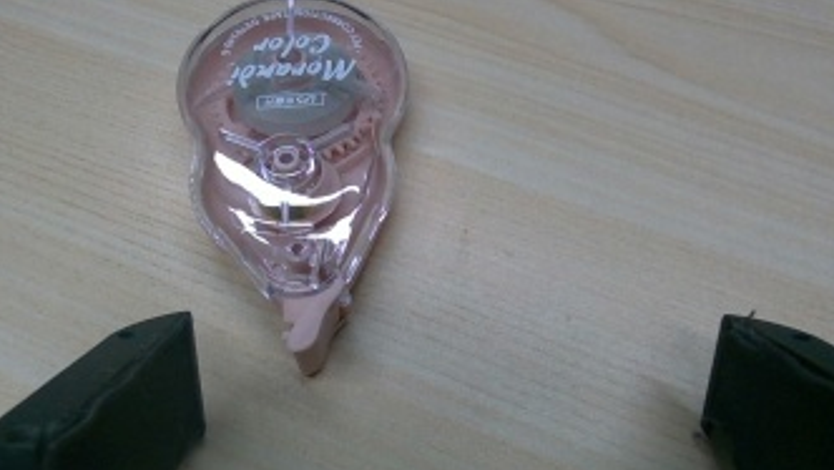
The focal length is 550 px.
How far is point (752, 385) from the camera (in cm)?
7.7
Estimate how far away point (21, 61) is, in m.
0.145
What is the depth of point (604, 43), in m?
0.148
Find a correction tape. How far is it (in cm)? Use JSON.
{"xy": [292, 74], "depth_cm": 12.2}
